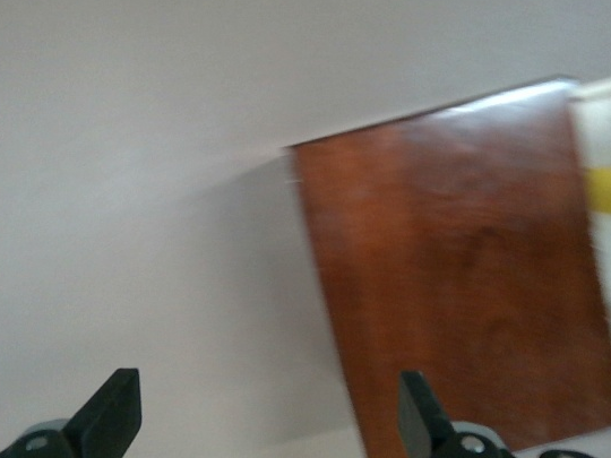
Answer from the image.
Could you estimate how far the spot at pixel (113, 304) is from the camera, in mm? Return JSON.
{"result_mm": 613}
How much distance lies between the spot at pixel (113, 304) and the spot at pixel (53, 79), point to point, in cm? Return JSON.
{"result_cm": 31.5}
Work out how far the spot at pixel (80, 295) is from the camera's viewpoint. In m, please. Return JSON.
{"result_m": 0.610}
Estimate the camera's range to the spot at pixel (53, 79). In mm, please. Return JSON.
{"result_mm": 570}
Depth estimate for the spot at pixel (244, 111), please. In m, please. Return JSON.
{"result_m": 0.584}
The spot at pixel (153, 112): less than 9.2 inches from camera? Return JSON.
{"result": false}
